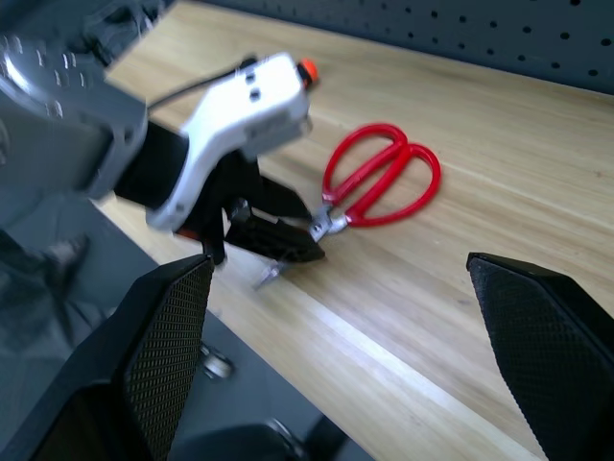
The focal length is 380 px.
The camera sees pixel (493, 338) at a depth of 9.1 cm.
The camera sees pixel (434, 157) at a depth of 27.9 cm.
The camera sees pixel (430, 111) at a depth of 30.8 cm.
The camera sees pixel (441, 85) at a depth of 31.6 cm.
